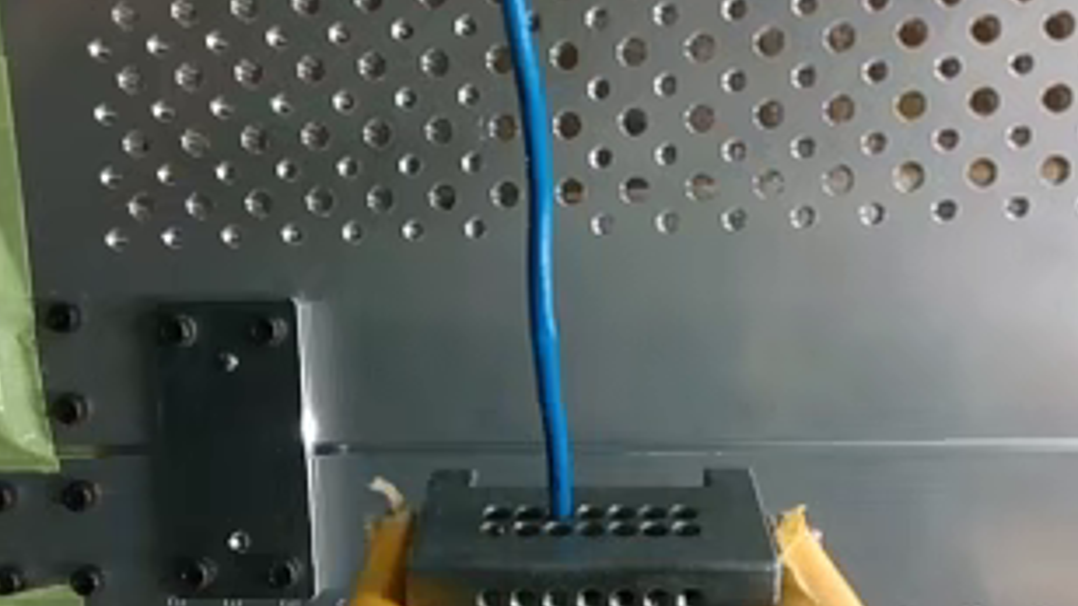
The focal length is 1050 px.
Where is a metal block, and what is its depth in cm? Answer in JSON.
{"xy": [229, 373], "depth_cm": 34.1}
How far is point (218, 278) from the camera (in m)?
0.342
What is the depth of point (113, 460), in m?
0.356
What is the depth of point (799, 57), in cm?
30.7
